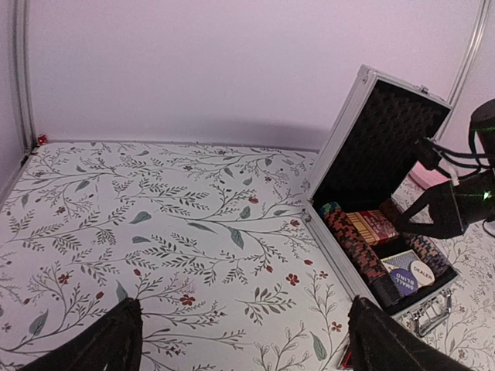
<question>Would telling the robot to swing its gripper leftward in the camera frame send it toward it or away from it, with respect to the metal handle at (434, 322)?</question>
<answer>away from it</answer>
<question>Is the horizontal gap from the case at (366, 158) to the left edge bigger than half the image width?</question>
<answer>yes</answer>
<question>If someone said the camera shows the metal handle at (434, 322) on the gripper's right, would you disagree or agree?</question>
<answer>agree</answer>
